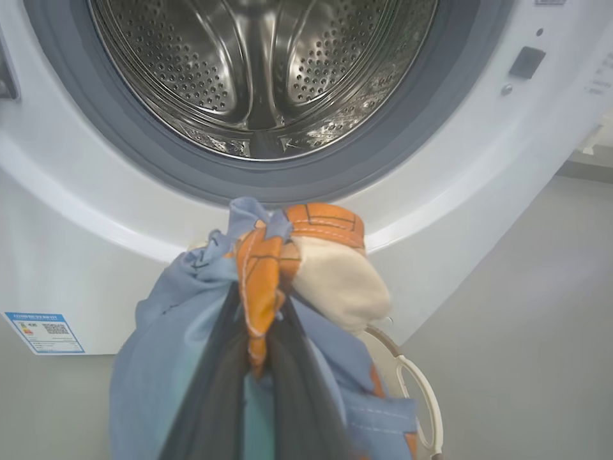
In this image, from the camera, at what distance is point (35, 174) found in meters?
0.236

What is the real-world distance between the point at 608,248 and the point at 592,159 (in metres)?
0.600

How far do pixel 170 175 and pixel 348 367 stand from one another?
235mm

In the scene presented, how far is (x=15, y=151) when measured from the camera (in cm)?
22.3

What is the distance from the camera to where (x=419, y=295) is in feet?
1.513

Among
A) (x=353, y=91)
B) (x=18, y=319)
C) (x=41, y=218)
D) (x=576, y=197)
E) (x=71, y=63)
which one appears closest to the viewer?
(x=71, y=63)

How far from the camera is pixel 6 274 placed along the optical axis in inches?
11.18

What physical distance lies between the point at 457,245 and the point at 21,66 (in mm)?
447

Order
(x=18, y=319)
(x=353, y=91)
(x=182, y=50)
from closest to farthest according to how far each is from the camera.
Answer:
(x=18, y=319) < (x=182, y=50) < (x=353, y=91)

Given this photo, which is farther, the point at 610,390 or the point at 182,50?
the point at 610,390

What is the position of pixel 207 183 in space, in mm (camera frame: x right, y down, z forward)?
(-94, -44, 292)

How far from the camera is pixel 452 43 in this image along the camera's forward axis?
0.875 feet

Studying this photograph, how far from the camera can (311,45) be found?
21.88 inches

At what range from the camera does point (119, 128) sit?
0.240m

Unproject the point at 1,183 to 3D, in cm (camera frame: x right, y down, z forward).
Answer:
(-24.7, -3.9, 22.3)

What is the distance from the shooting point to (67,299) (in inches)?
12.84

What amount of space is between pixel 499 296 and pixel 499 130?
58.7 centimetres

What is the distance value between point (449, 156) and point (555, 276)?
785 mm

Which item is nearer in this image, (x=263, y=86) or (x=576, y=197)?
(x=263, y=86)

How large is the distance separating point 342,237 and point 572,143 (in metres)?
0.328

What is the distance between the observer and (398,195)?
347mm

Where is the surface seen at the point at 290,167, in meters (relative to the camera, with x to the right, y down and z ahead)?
(-0.017, -0.064, 0.329)
